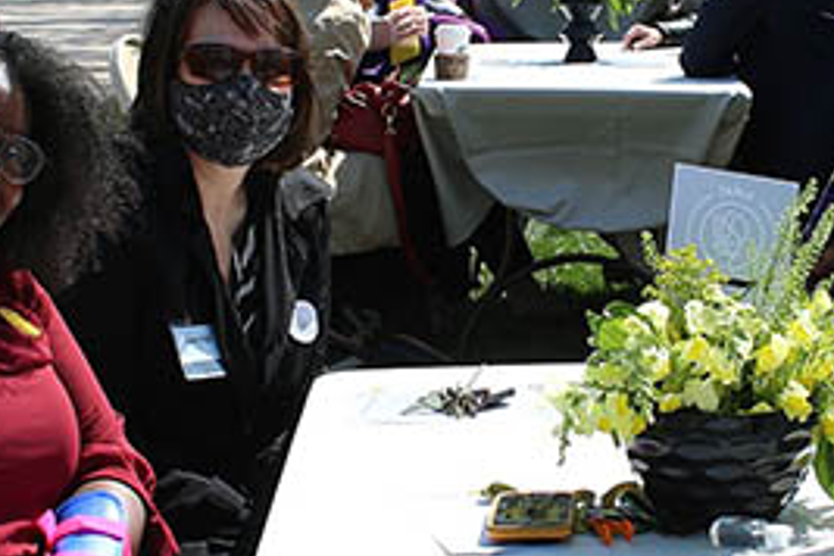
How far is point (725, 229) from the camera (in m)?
4.43
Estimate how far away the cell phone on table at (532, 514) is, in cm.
293.4
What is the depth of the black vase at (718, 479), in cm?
285.2
